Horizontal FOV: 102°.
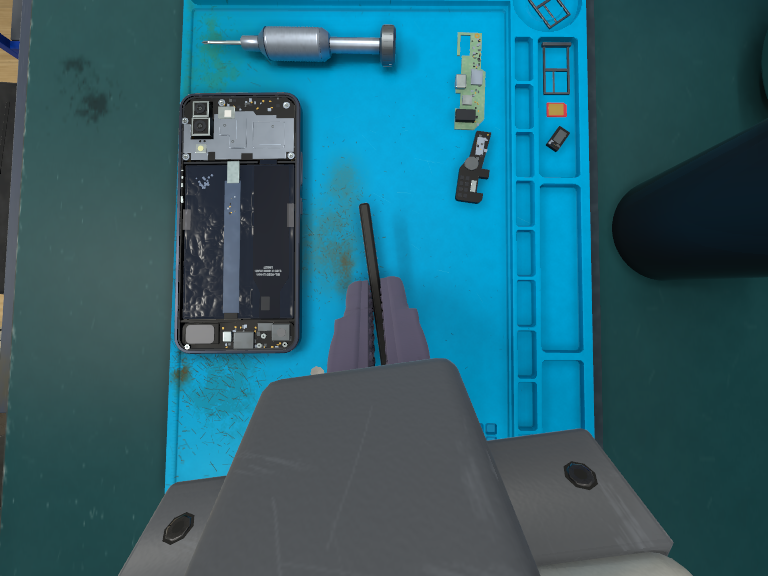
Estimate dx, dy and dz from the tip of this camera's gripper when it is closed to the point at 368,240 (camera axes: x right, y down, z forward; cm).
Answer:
(-0.4, -2.8, -0.1)

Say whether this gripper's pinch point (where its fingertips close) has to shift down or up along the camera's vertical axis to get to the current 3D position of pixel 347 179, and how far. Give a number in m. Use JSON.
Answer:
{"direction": "up", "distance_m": 0.069}

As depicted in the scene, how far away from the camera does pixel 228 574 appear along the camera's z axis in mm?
27

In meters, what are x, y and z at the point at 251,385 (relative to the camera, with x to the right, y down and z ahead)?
(-0.079, 0.058, 0.188)

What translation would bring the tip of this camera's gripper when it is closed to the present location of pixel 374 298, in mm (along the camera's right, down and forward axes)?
(-1, 3, -2)

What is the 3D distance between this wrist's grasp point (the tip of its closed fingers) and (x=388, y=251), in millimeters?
34

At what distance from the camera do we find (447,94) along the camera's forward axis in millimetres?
195

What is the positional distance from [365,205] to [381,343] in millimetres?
74

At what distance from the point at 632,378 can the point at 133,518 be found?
12.38 inches

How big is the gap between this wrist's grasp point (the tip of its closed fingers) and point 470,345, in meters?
0.067

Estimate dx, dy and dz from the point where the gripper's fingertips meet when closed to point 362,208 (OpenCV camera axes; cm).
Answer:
(-0.7, -4.5, -0.1)

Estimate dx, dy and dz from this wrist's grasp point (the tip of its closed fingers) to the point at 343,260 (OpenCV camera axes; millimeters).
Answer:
(-21, -19, 23)

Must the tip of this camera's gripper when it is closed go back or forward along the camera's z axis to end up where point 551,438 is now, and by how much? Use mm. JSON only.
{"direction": "back", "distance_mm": 110}

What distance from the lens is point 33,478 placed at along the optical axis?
191 millimetres

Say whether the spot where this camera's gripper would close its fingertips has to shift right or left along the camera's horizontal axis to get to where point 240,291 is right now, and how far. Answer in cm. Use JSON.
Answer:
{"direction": "left", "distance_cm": 8.0}

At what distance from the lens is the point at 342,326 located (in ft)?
0.408

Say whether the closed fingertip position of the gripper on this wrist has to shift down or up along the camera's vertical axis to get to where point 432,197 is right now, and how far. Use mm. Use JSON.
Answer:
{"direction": "up", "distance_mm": 58}

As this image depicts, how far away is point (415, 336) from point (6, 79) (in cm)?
163.7

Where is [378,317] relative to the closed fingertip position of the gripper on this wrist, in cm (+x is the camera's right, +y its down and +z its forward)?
(0.1, 1.3, -0.2)

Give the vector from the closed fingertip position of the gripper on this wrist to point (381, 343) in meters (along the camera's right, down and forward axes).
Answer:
(0.003, 0.027, -0.003)
